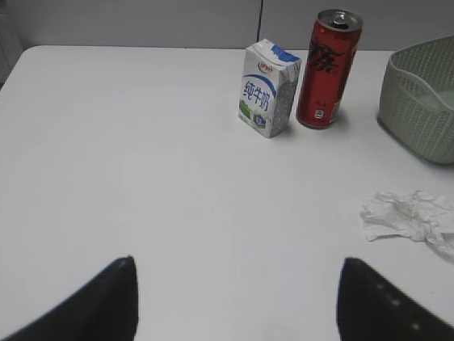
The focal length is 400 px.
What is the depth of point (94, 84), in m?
0.585
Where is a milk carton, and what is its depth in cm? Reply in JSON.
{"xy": [271, 69], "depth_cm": 44.8}
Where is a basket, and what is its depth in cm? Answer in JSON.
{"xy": [426, 123], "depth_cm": 46.6}
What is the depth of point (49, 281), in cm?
36.0
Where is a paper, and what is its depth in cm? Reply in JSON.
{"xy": [419, 216], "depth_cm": 42.6}
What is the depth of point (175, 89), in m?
0.588
